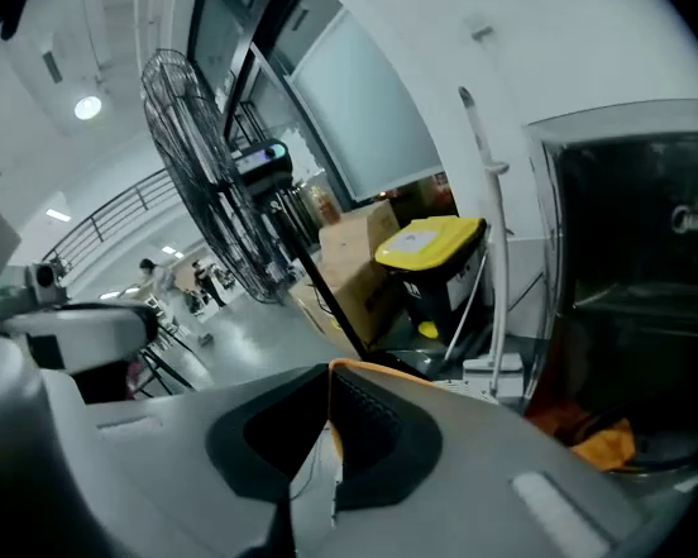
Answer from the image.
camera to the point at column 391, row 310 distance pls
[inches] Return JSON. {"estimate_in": 46.0}
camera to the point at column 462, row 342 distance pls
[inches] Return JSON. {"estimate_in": 32.7}
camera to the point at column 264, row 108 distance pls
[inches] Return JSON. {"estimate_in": 56.7}
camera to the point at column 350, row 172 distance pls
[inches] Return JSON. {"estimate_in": 56.1}
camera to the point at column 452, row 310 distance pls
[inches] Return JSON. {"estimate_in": 29.9}
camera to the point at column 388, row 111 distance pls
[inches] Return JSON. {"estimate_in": 37.1}
